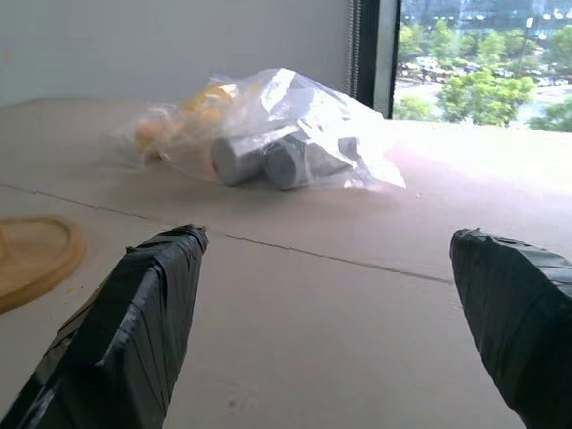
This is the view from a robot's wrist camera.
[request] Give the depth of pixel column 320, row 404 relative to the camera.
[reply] 17.7cm.
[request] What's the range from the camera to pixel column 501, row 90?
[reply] It's 98.6cm away.
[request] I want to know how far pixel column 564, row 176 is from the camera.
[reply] Maybe 36.9cm.
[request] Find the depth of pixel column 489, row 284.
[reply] About 8.4cm.
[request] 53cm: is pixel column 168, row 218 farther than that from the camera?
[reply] No
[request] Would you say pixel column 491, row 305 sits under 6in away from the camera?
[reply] Yes
